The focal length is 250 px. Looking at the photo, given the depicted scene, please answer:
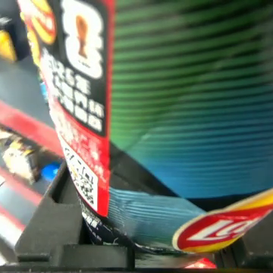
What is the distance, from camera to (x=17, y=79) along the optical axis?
59.9 cm

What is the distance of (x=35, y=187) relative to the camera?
0.852 metres

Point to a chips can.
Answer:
(230, 98)

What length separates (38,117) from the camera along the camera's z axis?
0.493m

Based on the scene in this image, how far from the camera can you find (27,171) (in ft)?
2.762

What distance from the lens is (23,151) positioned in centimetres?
78.8

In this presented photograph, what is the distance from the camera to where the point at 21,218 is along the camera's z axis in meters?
1.109
